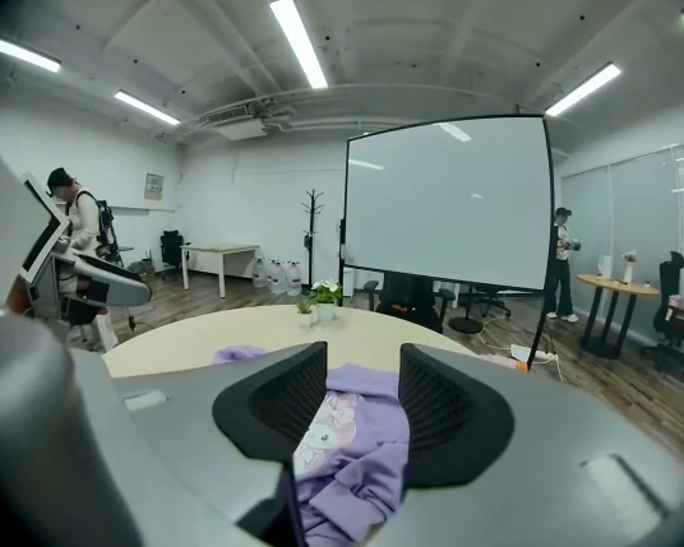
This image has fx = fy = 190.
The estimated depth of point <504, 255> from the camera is 28.8 inches.
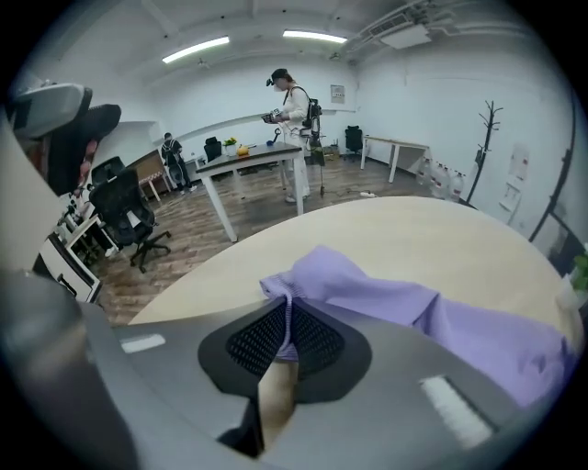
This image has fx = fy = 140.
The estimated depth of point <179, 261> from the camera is 46.7 inches.
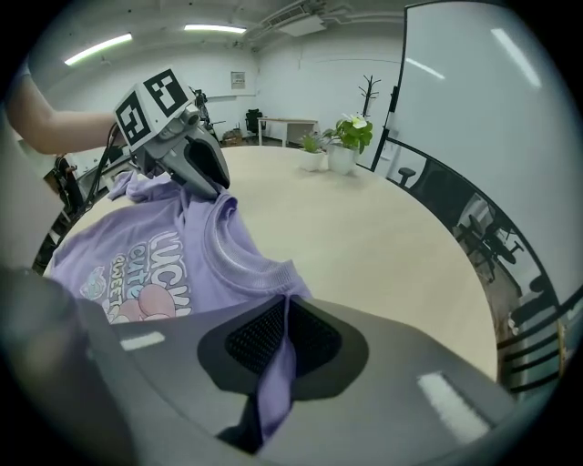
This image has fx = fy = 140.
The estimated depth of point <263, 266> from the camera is 5.1 inches.
